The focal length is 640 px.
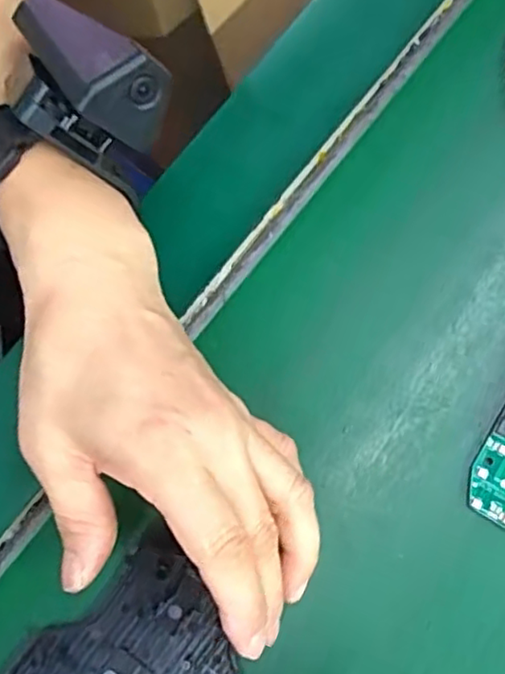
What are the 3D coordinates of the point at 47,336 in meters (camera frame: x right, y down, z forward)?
(-0.069, 0.002, 0.227)

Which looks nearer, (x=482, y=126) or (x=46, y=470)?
(x=46, y=470)

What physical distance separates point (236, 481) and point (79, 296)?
3.33 inches

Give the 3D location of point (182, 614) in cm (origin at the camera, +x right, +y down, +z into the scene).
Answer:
(-2.8, 11.5, 25.8)

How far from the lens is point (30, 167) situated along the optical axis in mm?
250

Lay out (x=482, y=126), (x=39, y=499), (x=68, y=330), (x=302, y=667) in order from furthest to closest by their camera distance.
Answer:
1. (x=482, y=126)
2. (x=39, y=499)
3. (x=302, y=667)
4. (x=68, y=330)

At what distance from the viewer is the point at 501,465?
10.53 inches

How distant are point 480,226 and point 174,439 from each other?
7.12 inches

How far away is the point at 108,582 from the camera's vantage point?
0.861ft

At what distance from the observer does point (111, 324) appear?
0.232m

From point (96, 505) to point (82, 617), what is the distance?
2.34 inches

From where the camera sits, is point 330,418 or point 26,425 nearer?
point 26,425

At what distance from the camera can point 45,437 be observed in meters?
0.229

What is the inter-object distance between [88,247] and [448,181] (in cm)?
17.2

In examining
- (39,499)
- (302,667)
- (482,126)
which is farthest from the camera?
(482,126)

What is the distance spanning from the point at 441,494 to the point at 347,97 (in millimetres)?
193

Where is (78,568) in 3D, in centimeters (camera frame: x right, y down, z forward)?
(-6.4, 8.7, 23.8)

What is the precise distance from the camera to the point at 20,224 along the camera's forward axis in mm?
241

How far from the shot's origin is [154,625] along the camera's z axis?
0.257 meters

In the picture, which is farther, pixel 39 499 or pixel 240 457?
pixel 39 499

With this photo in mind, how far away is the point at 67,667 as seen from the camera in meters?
0.255

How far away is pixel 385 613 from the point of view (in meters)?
0.257

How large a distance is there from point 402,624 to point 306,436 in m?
0.089
